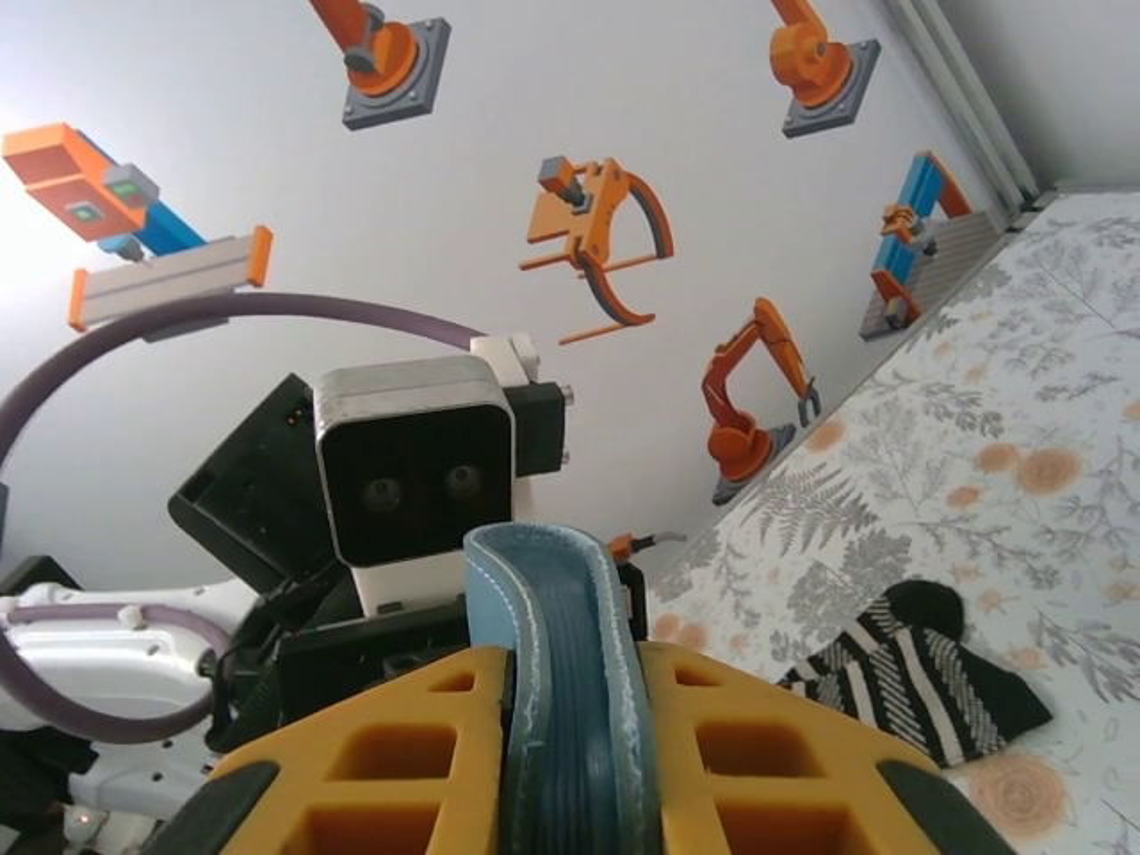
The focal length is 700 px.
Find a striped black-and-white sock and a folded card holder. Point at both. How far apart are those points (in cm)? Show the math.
Striped black-and-white sock: at (909, 686), depth ≈ 42.8 cm
Folded card holder: at (544, 570), depth ≈ 10.5 cm
Offset across the image ≈ 25.3 cm
Depth offset = 42.8 - 10.5 = 32.3 cm
Distance = sqrt(offset across the image^2 + depth offset^2) = sqrt(25.3^2 + 32.3^2) = 41.0 cm
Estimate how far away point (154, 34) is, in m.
0.563
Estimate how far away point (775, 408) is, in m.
0.781
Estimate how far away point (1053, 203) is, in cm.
67.6
